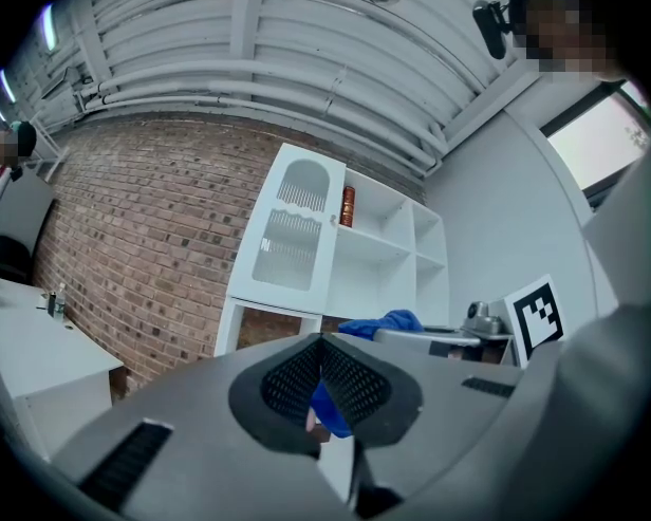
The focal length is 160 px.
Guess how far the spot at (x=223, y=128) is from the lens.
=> 0.847 m
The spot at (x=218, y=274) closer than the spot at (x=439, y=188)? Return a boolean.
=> true
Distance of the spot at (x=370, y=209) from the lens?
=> 0.904 m
